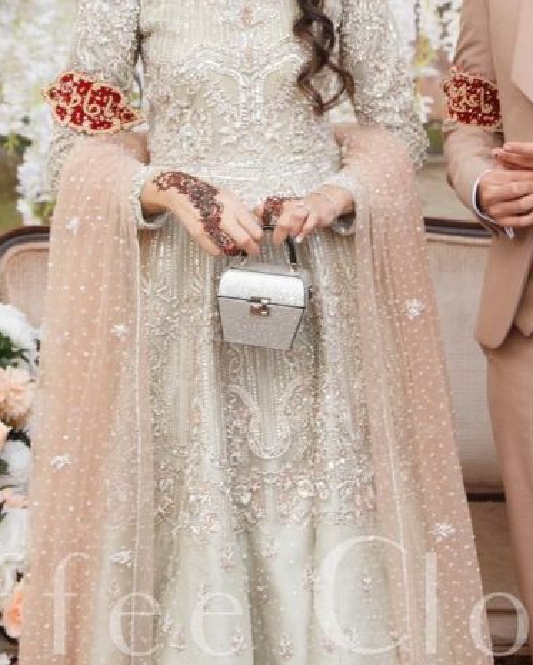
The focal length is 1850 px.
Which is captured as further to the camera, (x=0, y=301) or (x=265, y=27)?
(x=0, y=301)

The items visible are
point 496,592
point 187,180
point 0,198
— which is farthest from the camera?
point 0,198

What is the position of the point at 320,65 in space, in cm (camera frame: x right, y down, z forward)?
(9, -46, 323)

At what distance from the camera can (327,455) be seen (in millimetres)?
3231

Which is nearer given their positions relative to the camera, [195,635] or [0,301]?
[195,635]

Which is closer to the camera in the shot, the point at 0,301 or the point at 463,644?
the point at 463,644

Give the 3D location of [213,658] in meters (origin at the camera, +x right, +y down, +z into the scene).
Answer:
(-0.09, 0.56, 3.19)

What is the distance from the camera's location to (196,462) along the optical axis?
3.21 metres

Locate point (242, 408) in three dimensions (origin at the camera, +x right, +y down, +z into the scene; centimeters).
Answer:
(-4, 13, 325)

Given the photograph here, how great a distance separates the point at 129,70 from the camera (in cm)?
328

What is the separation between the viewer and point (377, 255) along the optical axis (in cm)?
328

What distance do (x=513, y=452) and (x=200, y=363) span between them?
0.63 m

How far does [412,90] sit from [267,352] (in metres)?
0.64

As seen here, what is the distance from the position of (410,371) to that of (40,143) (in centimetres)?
180

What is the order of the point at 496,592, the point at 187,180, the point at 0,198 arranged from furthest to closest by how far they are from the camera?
the point at 0,198 > the point at 496,592 > the point at 187,180

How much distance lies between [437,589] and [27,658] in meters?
0.75

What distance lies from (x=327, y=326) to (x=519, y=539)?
0.58 metres

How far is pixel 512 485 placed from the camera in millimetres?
3449

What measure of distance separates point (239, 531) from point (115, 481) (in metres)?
0.23

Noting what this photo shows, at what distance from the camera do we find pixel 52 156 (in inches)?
134

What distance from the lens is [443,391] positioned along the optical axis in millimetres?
3333

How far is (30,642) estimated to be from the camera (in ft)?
11.0

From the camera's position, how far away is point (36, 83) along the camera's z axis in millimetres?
4745
